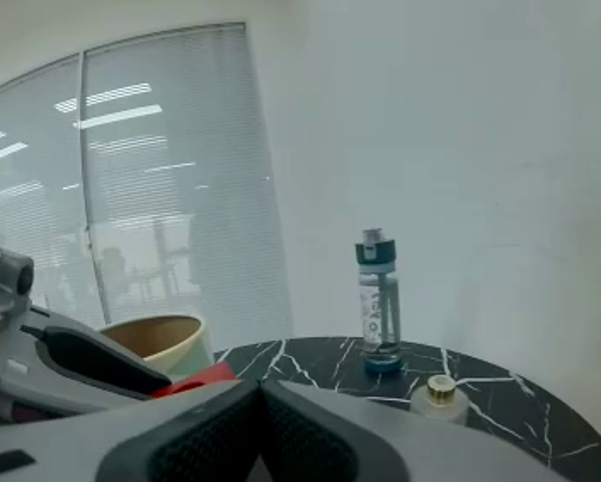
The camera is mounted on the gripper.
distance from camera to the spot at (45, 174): 110.4 centimeters.
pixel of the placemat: No placemat in this image.
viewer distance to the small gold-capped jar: 24.1 centimeters.
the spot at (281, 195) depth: 140.7 centimeters.
